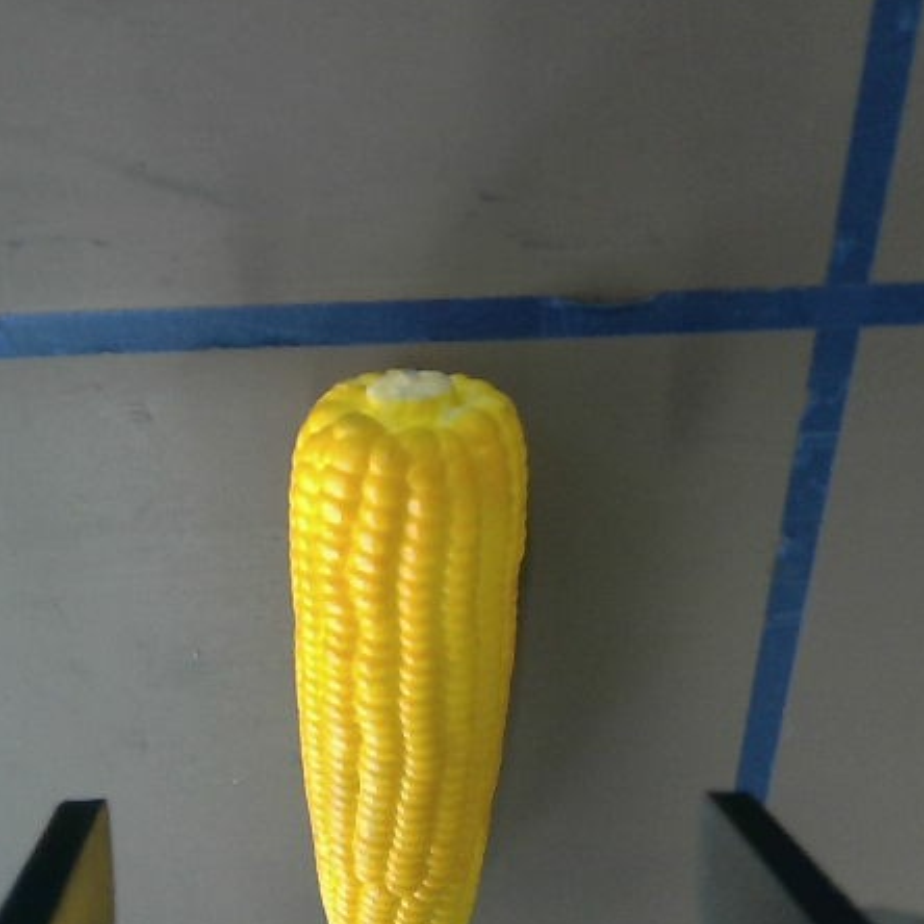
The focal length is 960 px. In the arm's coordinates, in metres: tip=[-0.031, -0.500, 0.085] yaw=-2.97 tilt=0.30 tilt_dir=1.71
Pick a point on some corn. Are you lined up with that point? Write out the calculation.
Corn: pixel (406, 490)
Where the gripper would land: (384, 682)
Gap right in the image ≈ 0.003 m
Gap up in the image ≈ 0.042 m
Image right, in the arm's axes = (cos(yaw), sin(yaw)) = (cos(-2.97), sin(-2.97)) = (-0.985, -0.171)
Image up, in the arm's axes = (-sin(yaw), cos(yaw)) = (0.171, -0.985)
Move = gap right × image right + gap up × image up = 0.003 × (-0.985, -0.171) + 0.042 × (0.171, -0.985) = (0.004, -0.042) m
Goal = tip + move = (-0.031, -0.500) + (0.004, -0.042) = (-0.027, -0.542) m
Distance to move = √(0.004² + (-0.042)²) = 0.042 m
Lined up (within 0.02 m)? 0.042 ≥ 0.02, so no
